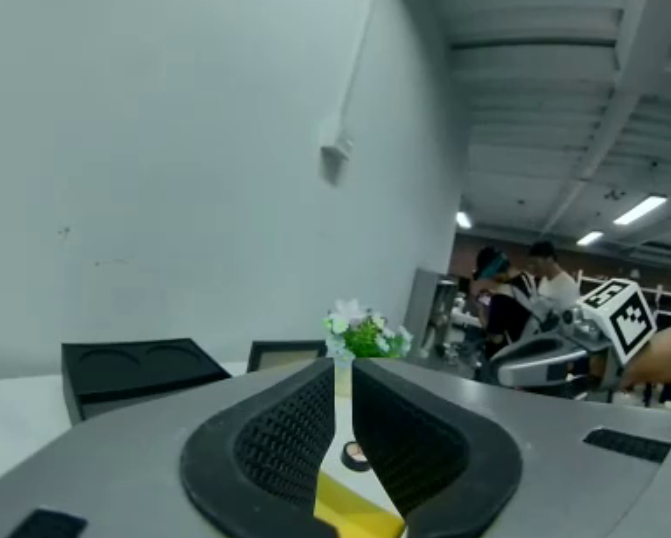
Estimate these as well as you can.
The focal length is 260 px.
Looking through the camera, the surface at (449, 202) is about 194.3 cm away.
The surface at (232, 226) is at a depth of 51.2 cm.
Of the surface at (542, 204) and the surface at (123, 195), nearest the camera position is the surface at (123, 195).
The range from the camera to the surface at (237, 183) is 49.2 cm.
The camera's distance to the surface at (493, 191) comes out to 354.4 cm.
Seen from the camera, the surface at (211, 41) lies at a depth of 34.5 cm.
